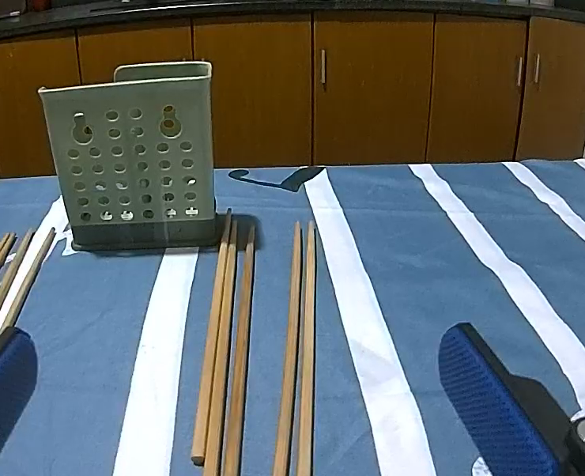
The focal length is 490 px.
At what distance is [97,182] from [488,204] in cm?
36.8

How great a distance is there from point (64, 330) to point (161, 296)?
0.07 meters

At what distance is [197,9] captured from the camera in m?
1.30

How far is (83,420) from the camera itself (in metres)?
0.23

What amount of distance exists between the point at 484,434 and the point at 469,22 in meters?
1.60

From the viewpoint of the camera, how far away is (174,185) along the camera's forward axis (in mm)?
361

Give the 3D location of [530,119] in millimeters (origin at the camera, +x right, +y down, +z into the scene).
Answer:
(885, -411, 1594)

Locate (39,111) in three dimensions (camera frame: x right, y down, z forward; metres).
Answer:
(-0.815, -0.402, 1.384)

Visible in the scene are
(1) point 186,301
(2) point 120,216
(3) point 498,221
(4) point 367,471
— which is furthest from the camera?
(3) point 498,221

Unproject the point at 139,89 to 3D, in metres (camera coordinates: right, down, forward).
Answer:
(-0.105, -0.103, 0.314)

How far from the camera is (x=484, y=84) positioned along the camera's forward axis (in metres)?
1.51

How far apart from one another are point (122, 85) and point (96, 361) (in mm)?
186

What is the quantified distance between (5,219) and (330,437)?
1.218 feet

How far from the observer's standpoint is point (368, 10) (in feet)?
4.47

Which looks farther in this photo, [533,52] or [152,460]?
[533,52]

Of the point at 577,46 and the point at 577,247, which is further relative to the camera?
the point at 577,46

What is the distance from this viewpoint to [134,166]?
1.138ft

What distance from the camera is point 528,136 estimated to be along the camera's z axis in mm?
1629

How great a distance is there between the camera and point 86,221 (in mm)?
367

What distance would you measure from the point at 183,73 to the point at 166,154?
7.2cm

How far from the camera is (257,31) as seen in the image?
53.51 inches

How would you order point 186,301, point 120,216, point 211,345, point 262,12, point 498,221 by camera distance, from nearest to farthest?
1. point 211,345
2. point 186,301
3. point 120,216
4. point 498,221
5. point 262,12

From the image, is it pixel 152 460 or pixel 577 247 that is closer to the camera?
pixel 152 460
